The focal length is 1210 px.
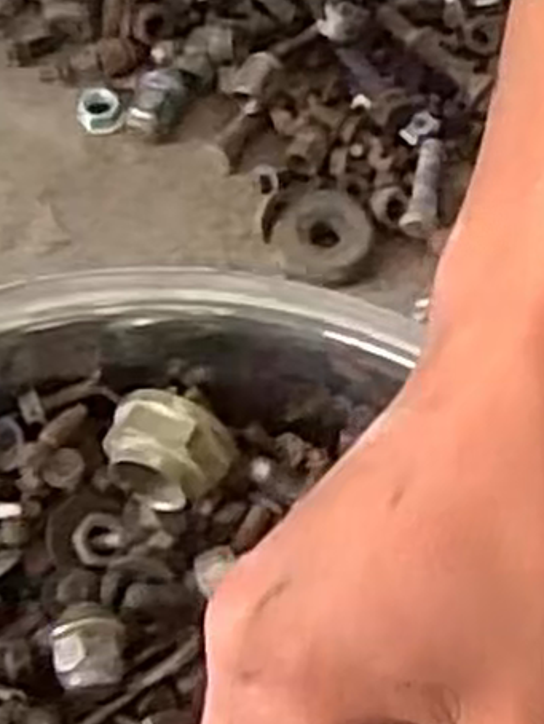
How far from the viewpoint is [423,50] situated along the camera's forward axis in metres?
0.554

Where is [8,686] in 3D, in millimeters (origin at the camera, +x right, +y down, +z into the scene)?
(-76, 94, 360)

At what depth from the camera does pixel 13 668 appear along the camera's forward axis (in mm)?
367

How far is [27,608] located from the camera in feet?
1.292

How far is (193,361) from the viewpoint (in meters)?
0.414

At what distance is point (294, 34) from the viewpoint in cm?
57.1

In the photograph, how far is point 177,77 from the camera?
555 millimetres

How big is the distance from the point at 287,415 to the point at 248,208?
0.479ft

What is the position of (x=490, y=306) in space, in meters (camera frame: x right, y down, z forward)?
(0.044, -0.011, 0.242)

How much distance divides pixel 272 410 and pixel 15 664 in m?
0.123

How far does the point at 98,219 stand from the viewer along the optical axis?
1.791ft

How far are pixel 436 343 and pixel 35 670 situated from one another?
7.24 inches

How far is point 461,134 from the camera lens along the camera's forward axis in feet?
1.837

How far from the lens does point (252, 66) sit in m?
0.548

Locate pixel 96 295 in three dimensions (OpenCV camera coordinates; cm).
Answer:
(-5.5, -2.1, 38.6)
